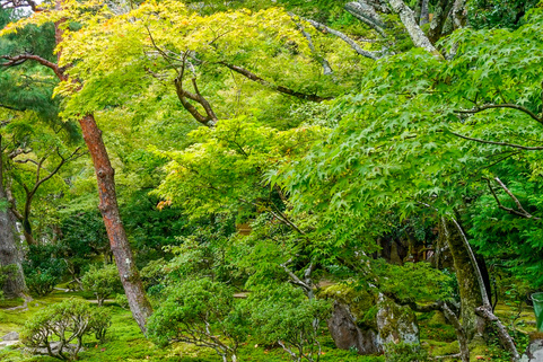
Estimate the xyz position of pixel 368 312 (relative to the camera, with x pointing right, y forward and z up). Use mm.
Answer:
(1491, 9624, -2108)

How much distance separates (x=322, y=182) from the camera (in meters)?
4.26

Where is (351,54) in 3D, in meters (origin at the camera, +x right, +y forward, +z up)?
(1.59, 12.64, 2.62)

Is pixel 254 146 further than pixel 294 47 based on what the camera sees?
No

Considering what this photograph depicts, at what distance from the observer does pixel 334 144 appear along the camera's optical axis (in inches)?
159

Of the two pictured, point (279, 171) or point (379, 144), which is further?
point (279, 171)

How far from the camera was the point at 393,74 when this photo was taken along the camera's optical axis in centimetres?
417

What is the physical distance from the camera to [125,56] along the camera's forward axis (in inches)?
293

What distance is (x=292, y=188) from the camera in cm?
435

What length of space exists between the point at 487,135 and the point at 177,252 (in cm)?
1114

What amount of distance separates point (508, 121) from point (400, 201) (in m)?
0.82

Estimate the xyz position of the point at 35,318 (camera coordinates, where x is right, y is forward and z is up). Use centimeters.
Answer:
(-394, 914, -232)

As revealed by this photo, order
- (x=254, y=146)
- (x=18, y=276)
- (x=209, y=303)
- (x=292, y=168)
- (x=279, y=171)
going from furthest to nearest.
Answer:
(x=18, y=276) → (x=209, y=303) → (x=254, y=146) → (x=279, y=171) → (x=292, y=168)

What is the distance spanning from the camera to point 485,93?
395cm

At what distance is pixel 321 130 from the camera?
5932 mm

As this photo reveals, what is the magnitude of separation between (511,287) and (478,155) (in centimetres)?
842

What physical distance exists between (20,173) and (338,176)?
17.8m

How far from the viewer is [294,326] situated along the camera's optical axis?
24.8 ft

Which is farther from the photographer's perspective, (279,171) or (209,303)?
(209,303)

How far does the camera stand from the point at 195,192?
24.2ft

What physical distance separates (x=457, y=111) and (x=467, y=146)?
22 cm

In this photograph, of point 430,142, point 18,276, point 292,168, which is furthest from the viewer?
point 18,276

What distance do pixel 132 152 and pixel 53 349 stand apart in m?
7.97
